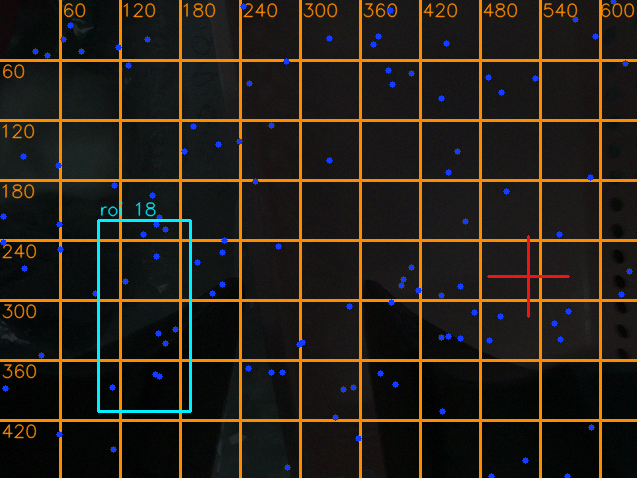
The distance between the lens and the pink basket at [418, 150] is 0.216m.
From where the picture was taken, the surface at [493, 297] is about 0.233m away.
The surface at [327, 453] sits 0.225m from the camera.
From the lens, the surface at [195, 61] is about 0.192m away.
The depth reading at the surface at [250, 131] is 0.200m.
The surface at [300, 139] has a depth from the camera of 0.204m.
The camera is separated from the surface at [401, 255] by 0.220m.
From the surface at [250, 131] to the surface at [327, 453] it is 0.185m.
